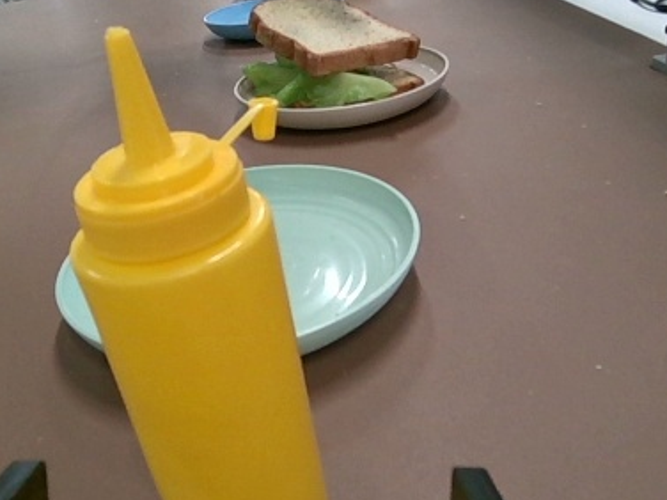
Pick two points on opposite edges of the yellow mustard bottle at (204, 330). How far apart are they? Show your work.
True size ≈ 4.5 cm
Edge pixels: (103, 344), (291, 319)
Apparent size = √((291 - 103)² + (344 - 319)²) = 190 px
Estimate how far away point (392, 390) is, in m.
0.294
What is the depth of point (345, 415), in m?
0.285
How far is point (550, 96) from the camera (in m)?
0.583
